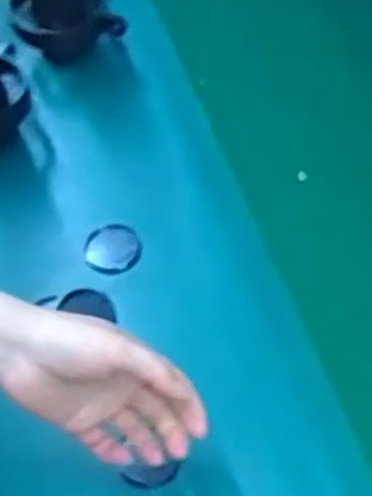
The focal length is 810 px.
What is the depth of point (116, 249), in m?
0.741
